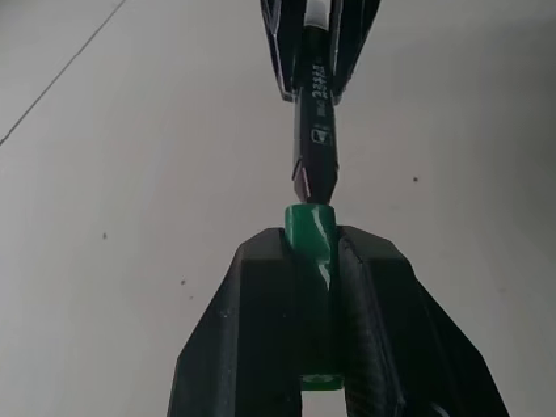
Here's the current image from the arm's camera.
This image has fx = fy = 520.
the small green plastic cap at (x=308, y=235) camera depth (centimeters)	9
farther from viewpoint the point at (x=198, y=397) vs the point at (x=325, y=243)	point at (x=325, y=243)
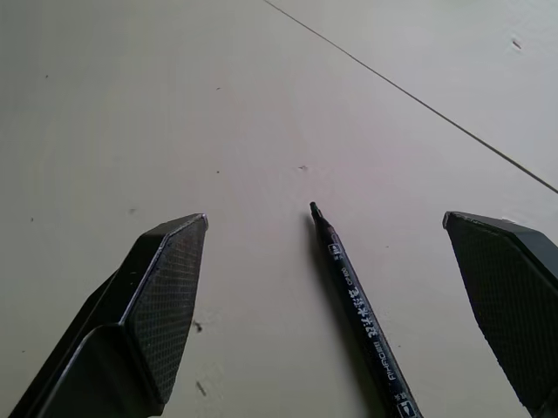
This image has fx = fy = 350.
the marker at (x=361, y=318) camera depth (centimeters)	14
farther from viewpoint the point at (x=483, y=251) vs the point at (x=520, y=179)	point at (x=520, y=179)
